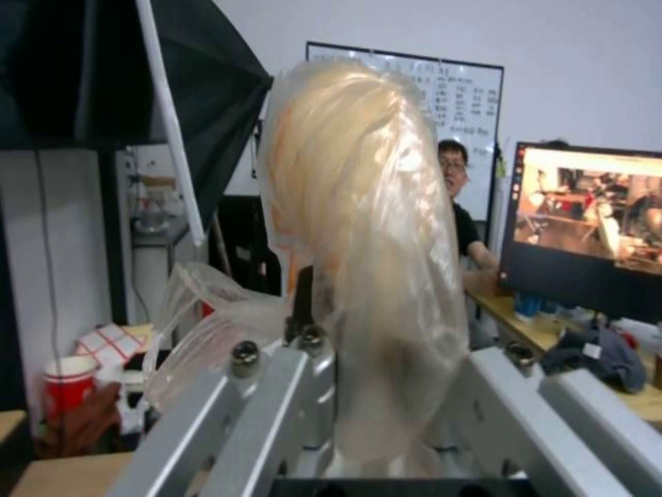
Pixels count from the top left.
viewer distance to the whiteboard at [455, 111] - 239 centimetres
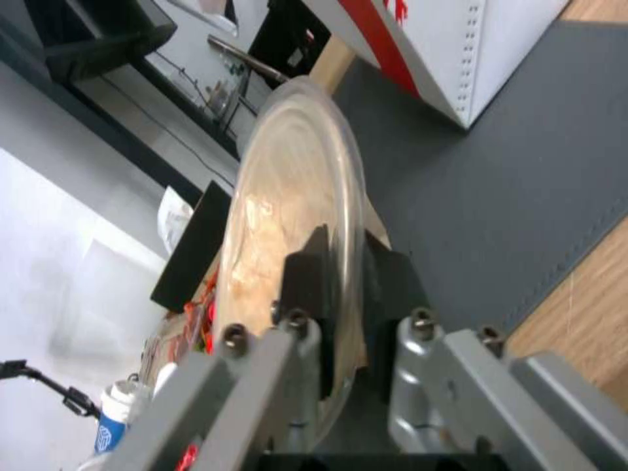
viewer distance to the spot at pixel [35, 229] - 74 centimetres
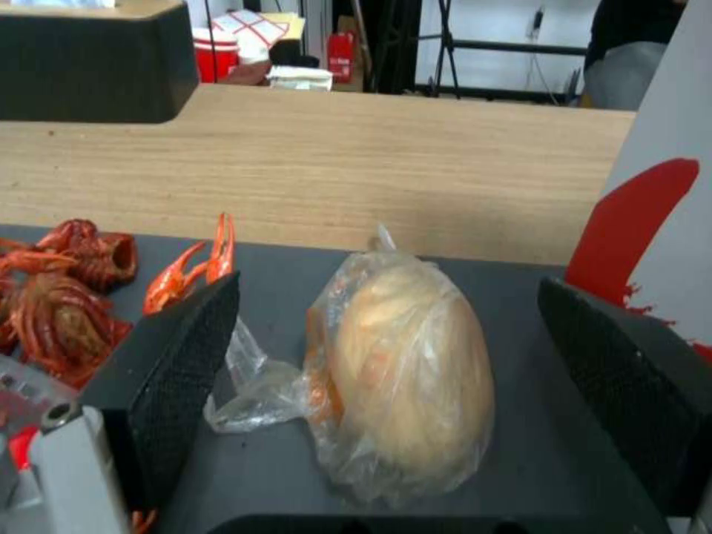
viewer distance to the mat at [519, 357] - 21 centimetres
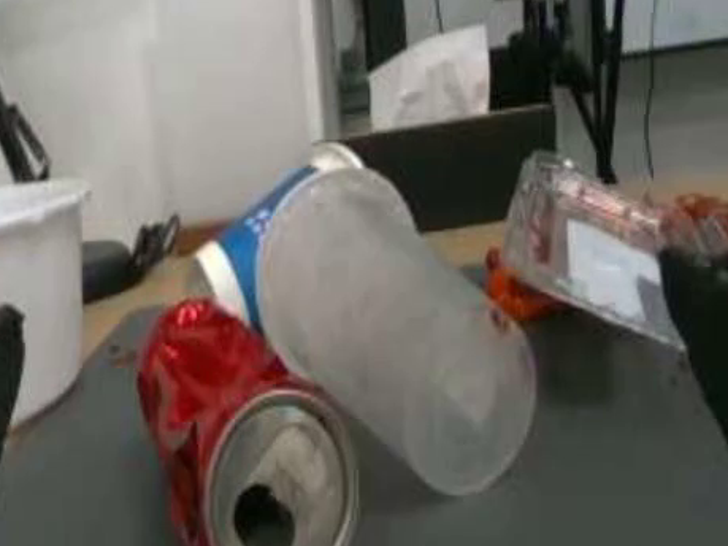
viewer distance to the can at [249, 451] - 25 centimetres
